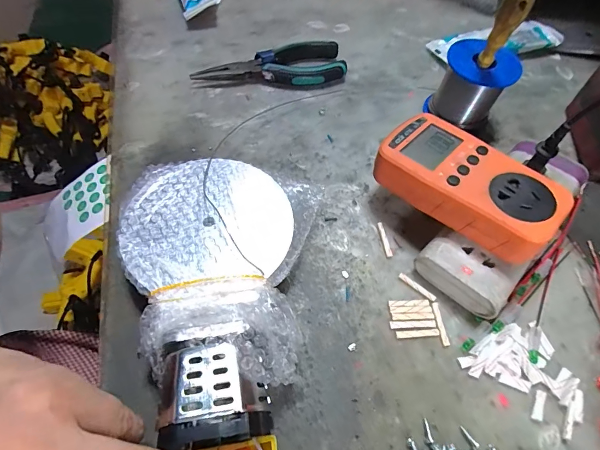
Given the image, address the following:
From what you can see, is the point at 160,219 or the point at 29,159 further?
the point at 29,159

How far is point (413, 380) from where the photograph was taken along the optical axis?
23.2cm

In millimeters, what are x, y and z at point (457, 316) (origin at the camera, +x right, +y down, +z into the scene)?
(115, 67, 259)

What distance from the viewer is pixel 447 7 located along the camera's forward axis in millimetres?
486

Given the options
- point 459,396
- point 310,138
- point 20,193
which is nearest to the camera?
point 459,396

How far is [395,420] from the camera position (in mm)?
219

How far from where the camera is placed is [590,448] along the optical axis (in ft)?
0.715

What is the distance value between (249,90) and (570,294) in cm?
34.1

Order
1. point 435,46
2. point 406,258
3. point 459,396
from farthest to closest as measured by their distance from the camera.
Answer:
point 435,46 → point 406,258 → point 459,396

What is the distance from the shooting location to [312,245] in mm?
279

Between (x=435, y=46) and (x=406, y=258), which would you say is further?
(x=435, y=46)

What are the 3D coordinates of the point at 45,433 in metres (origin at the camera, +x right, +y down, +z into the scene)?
(-0.093, 0.076, 0.130)

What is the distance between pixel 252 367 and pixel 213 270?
0.068 meters

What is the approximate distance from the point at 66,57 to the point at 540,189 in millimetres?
1405

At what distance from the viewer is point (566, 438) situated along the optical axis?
0.716 feet

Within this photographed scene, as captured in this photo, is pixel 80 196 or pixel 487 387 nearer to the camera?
pixel 487 387

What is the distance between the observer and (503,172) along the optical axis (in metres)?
0.251

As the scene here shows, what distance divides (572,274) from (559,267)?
0.011 m

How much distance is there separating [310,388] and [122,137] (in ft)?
0.883

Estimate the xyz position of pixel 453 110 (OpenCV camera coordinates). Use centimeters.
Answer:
(15.1, -11.3, 34.8)

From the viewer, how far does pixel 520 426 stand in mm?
221

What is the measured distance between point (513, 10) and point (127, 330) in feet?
1.150

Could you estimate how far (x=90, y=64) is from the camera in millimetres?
1223
